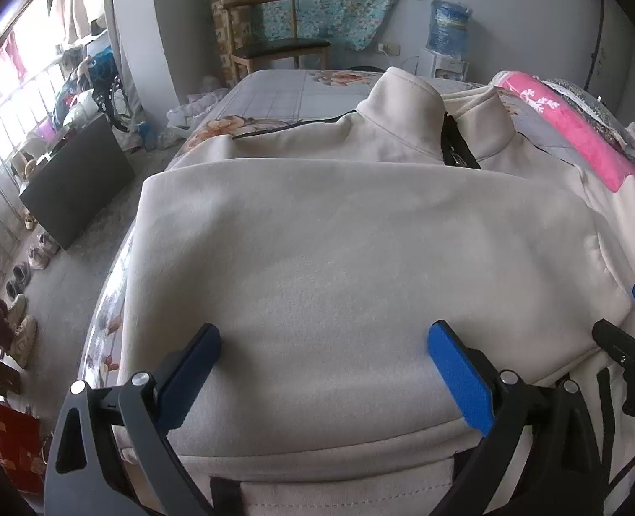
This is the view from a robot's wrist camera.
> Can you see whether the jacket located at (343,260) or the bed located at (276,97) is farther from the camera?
the bed
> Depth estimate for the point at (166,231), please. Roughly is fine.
approx. 13 cm
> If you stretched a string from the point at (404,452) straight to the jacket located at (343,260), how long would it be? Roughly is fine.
approx. 9 cm
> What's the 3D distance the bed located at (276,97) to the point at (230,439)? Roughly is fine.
approx. 35 cm
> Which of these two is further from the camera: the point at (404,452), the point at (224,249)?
the point at (224,249)
